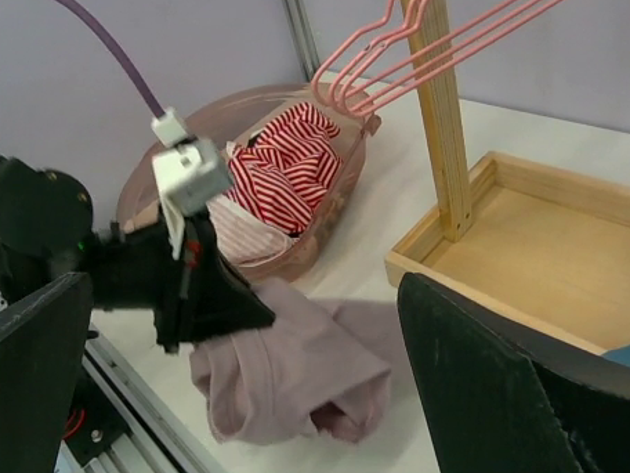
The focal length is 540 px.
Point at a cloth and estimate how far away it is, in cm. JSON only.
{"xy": [310, 375], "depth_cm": 43.7}
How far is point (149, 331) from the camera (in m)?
0.766
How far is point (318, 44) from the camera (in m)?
1.147
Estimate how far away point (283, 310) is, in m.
0.452
